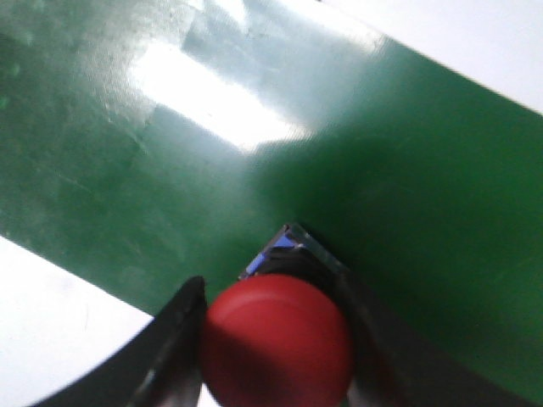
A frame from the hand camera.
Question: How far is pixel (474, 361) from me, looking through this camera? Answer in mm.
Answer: 177

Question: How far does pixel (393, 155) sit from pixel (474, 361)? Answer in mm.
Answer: 93

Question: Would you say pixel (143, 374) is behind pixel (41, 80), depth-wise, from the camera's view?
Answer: no

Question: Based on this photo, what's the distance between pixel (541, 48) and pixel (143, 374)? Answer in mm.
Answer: 199

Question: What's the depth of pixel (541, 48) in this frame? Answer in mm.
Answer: 180

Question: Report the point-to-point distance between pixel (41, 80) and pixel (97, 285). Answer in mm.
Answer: 91

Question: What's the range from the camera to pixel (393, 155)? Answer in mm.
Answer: 171

